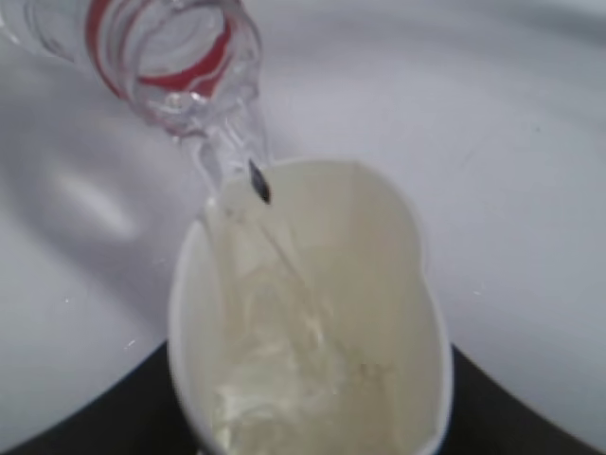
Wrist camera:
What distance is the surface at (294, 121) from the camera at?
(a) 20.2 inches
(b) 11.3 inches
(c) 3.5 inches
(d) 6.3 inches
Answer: b
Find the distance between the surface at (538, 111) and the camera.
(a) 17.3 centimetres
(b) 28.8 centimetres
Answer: b
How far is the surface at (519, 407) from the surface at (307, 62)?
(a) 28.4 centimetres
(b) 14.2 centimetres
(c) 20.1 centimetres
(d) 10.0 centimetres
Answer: a
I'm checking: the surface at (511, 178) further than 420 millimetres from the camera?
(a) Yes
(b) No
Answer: b
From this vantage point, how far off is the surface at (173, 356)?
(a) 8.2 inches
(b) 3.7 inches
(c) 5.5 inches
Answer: b
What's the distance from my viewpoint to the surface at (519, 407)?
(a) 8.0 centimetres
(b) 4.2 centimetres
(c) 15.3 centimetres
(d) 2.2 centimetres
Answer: a
